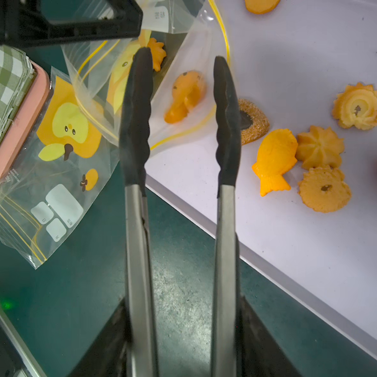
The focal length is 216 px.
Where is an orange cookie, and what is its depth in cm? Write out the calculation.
Pixel: (186, 95)
Endpoints: (172, 94), (198, 102)
Apparent span = √((198 - 172)² + (102 - 94)²) = 27 px
Physical span ≈ 3.5 cm
Depth = focal length × physical span / apparent span = 216 × 3.5 / 27 = 28.0 cm
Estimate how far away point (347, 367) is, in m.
0.19
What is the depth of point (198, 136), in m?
0.25
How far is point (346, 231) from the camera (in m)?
0.20
